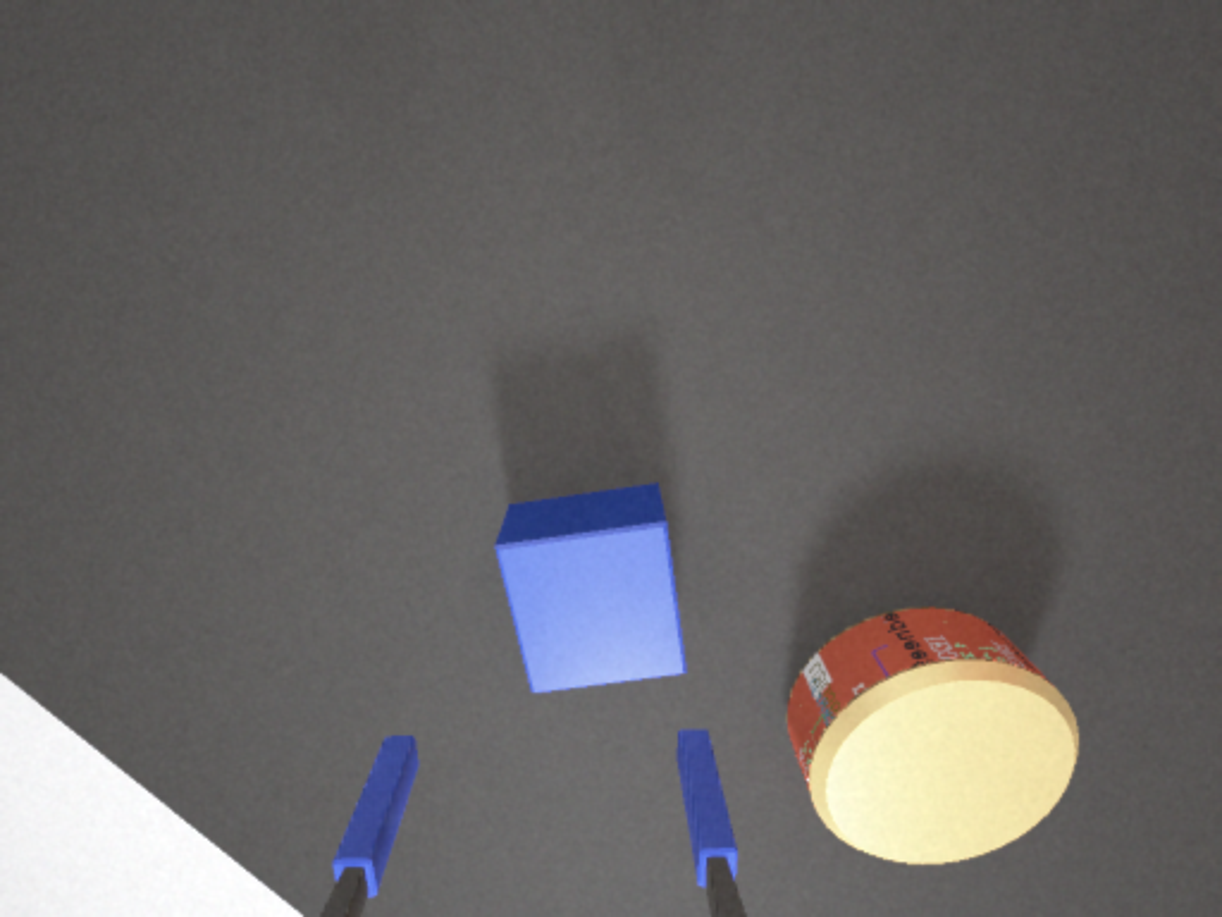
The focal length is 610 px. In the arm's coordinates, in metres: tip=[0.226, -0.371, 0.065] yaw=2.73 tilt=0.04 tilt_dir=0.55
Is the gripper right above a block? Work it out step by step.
Block: at (593, 588)
Going straight down, the gripper lands at: (561, 621)
Offset right in the picture ≈ 0.010 m
Offset up in the picture ≈ 0.011 m
Picture right, in the arm's axes = (cos(yaw), sin(yaw)) = (cos(2.73), sin(2.73)) = (-0.916, 0.400)
Picture up, in the arm's axes = (-sin(yaw), cos(yaw)) = (-0.400, -0.916)
Move = offset right × picture right + offset up × picture up = 0.010 × (-0.916, 0.400) + 0.011 × (-0.400, -0.916) = (-0.014, -0.006) m
New position = tip + move = (0.226, -0.371) + (-0.014, -0.006) = (0.212, -0.377) m
Distance to move = √((-0.014)² + (-0.006)²) = 0.015 m
Lined up (within 0.02 m)? 0.015 < 0.02, so yes
